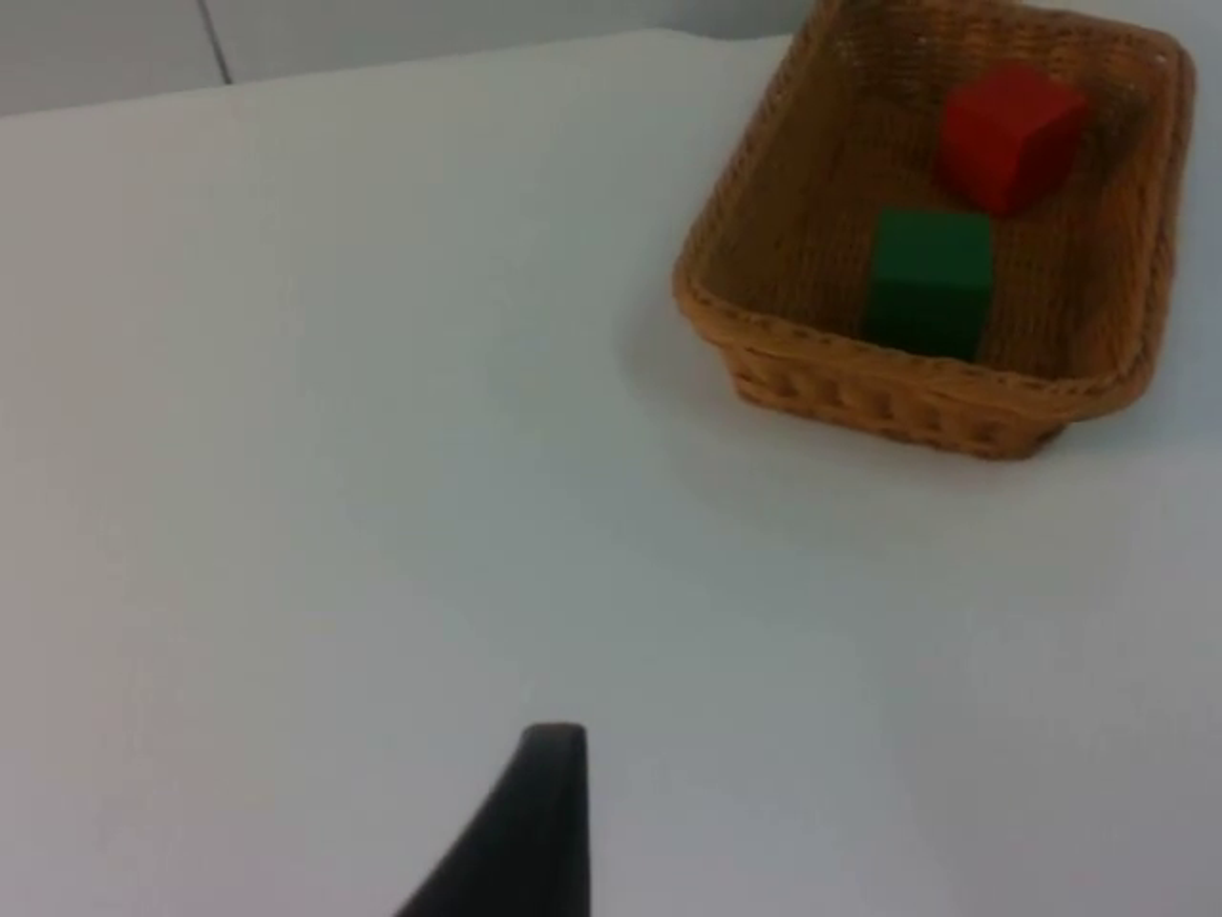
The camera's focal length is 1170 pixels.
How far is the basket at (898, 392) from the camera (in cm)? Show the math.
Real size ≈ 19.6 cm
Edge pixels: (724, 170), (1174, 267)
Apparent size = √((1174 − 724)² + (267 − 170)²) = 460 px
Distance from the camera = focal length × real size / apparent size = 1170 × 19.6 / 460 = 49.9 cm
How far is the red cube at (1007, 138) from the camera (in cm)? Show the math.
Real size ≈ 7.3 cm
Edge pixels: (944, 107), (1069, 169)
Apparent size = √((1069 − 944)² + (169 − 107)²) = 140 px
Distance from the camera = focal length × real size / apparent size = 1170 × 7.3 / 140 = 61.0 cm
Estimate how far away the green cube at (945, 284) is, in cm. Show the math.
Real size ≈ 4.9 cm
Edge pixels: (871, 274), (990, 290)
Apparent size = √((990 − 871)² + (290 − 274)²) = 120 px
Distance from the camera = focal length × real size / apparent size = 1170 × 4.9 / 120 = 47.8 cm
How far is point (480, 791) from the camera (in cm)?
41.8
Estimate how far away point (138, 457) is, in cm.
52.3
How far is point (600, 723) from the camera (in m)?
0.434
